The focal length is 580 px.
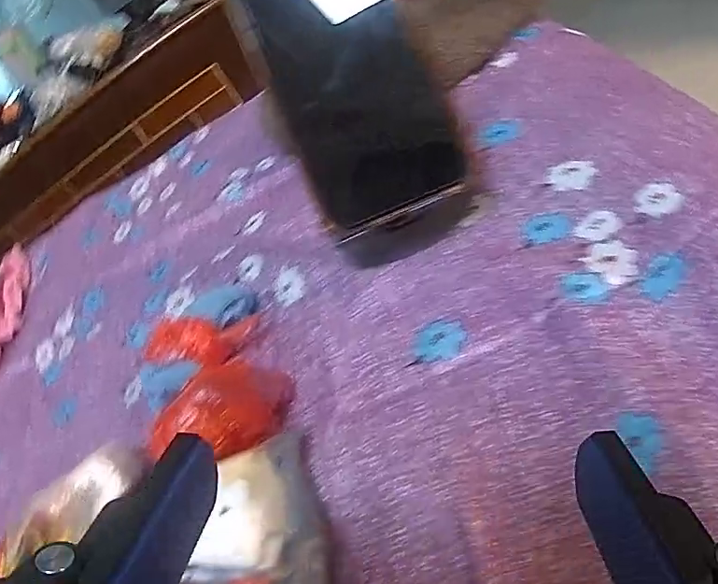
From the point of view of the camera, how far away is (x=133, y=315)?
1.264 ft

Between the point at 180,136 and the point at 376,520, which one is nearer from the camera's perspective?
the point at 376,520

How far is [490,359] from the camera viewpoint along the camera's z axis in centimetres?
21.1

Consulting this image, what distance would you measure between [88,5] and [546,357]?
4.126 ft

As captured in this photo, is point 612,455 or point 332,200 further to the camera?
point 332,200

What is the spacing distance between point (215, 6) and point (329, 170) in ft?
2.96

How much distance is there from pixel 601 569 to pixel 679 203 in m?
0.15

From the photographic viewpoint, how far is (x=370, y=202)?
258mm

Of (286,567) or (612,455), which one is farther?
(286,567)

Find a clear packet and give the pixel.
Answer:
[263,553]

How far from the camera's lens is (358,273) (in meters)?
0.29

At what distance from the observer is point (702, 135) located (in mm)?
229

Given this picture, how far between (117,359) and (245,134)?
26.6cm

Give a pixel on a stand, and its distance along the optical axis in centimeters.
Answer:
[357, 94], 24.8 centimeters

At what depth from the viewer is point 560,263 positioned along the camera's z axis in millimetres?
224

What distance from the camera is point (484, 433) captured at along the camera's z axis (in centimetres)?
19.0

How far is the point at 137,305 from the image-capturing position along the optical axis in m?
0.39

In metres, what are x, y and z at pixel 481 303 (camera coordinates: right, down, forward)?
(0.050, 0.005, 0.233)

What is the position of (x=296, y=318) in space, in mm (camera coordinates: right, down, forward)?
(-31, 13, 289)
